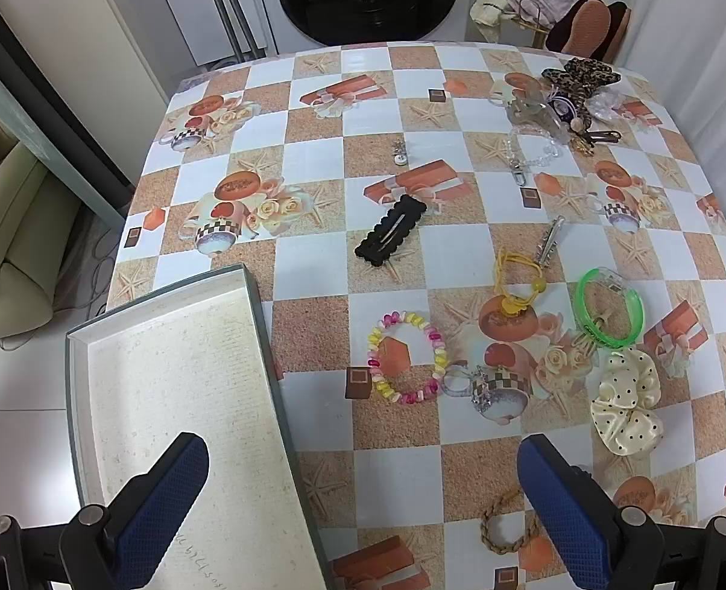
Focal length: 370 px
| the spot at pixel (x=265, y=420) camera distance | 0.278 m |
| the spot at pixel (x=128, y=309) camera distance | 0.298 m |
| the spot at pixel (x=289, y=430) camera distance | 0.277 m |
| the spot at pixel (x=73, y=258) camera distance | 1.069 m |
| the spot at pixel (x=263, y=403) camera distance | 0.284 m |
